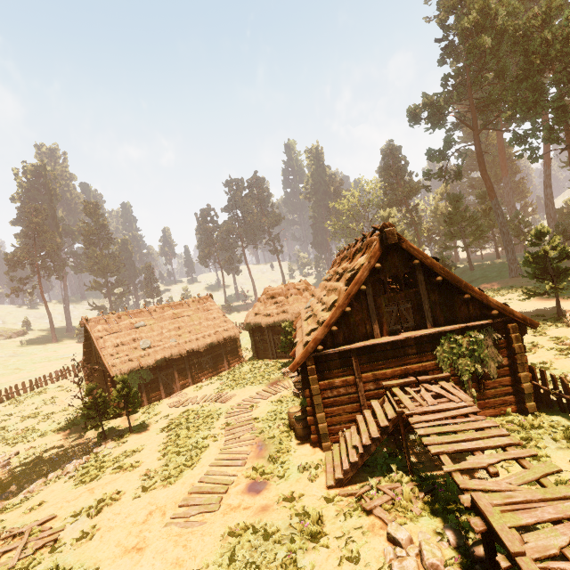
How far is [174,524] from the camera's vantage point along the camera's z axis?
342 inches

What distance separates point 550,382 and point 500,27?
37.4 metres

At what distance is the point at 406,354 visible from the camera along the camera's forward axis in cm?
1099

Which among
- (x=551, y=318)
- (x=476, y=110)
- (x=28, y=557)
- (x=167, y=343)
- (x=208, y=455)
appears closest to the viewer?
(x=28, y=557)

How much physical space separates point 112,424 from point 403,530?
21.4 m

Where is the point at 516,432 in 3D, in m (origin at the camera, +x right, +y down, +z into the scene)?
(7.68, 4.90, 9.47)

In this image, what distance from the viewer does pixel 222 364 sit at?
28.7 meters

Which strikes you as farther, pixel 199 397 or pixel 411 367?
pixel 199 397

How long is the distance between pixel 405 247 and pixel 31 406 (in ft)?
113

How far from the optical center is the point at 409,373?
36.0 ft

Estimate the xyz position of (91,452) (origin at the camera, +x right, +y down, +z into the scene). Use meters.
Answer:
(-11.68, 10.12, 17.19)

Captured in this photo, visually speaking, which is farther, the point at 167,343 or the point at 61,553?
the point at 167,343

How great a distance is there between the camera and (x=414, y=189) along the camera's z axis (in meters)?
47.3

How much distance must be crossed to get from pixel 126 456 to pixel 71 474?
8.73 ft

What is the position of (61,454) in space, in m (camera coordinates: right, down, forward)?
(-14.60, 11.06, 18.58)

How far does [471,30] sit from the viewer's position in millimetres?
32062

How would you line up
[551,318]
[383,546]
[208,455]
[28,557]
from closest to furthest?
1. [383,546]
2. [28,557]
3. [208,455]
4. [551,318]

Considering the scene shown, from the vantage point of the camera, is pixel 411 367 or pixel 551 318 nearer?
pixel 411 367

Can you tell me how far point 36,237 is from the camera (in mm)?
62906

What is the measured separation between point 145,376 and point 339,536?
2079 centimetres

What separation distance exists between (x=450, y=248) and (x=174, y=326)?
38.4m

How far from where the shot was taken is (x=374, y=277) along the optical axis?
11281mm

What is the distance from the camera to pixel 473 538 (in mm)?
5973
